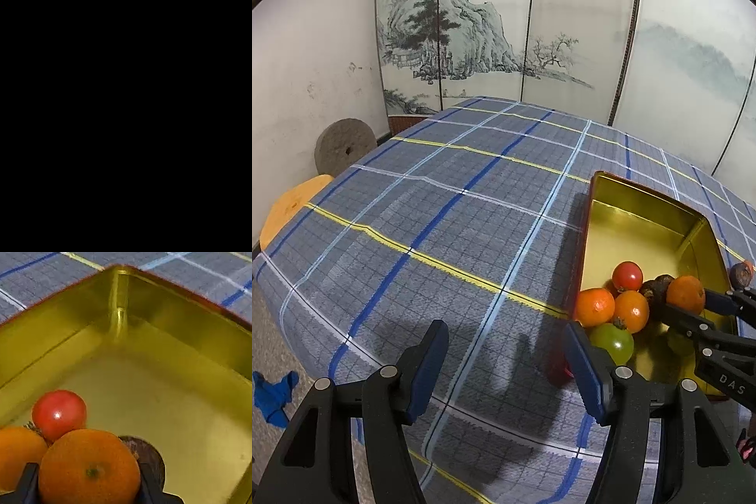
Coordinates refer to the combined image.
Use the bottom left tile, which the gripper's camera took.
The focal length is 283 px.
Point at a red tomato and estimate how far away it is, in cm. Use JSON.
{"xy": [59, 414], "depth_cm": 15.3}
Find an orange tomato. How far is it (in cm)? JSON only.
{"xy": [8, 463], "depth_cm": 13.4}
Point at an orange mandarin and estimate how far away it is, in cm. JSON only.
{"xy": [89, 477], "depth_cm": 9.6}
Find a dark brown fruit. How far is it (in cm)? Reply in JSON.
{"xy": [148, 454], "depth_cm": 14.2}
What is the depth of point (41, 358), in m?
0.212
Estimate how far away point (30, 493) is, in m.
0.096
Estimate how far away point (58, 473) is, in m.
0.100
